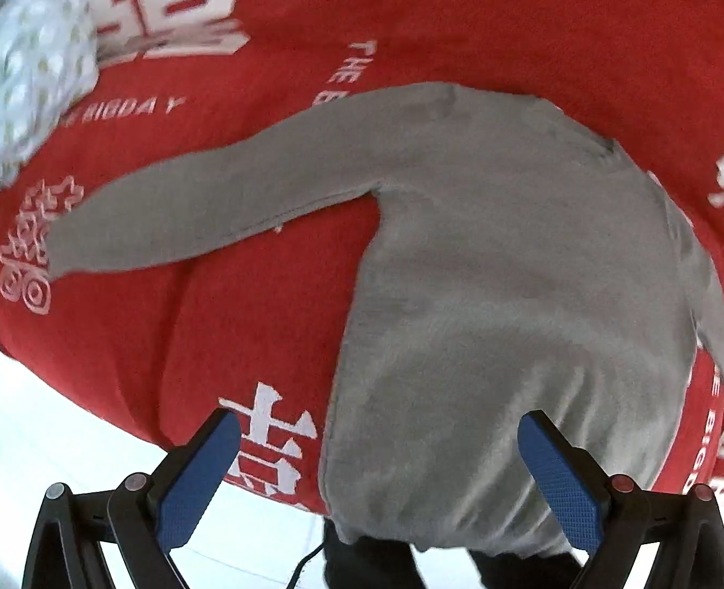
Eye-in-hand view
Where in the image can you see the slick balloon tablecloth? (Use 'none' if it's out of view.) none
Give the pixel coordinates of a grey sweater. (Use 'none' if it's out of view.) (482, 298)
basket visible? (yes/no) No.
